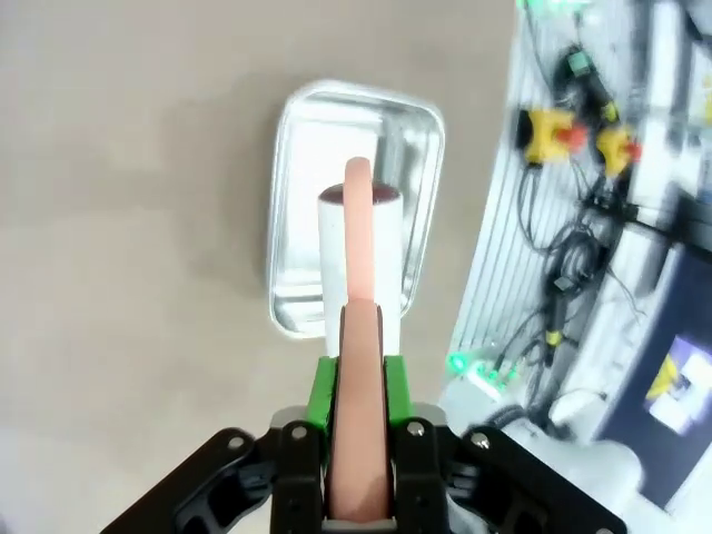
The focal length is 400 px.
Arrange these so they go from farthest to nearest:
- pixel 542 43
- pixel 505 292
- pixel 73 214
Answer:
pixel 505 292 > pixel 542 43 > pixel 73 214

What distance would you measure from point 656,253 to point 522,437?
726 mm

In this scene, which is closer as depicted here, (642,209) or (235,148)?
(235,148)

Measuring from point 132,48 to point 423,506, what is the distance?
297 mm

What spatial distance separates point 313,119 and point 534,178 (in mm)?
474

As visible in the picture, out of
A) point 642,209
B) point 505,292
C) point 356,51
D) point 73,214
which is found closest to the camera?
point 73,214

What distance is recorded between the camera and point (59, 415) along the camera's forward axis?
0.953ft

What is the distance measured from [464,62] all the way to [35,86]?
355mm

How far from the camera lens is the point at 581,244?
2.437ft

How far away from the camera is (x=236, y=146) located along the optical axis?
27.9cm

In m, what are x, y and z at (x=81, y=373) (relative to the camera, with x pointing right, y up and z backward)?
(-0.238, -0.087, -0.289)

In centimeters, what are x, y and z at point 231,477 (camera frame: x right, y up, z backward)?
(-3.1, -5.1, -8.9)

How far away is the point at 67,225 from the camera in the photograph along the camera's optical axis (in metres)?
0.24

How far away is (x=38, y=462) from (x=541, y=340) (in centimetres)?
90.4

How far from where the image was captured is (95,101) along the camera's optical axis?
219mm

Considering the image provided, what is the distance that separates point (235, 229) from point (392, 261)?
6.34 inches

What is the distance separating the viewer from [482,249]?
640 mm

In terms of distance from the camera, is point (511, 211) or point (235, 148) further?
point (511, 211)

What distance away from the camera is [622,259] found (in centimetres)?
80.7

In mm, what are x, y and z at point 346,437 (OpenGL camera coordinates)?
(-2, -46, -107)

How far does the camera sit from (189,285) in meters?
0.31

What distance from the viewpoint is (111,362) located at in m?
0.30
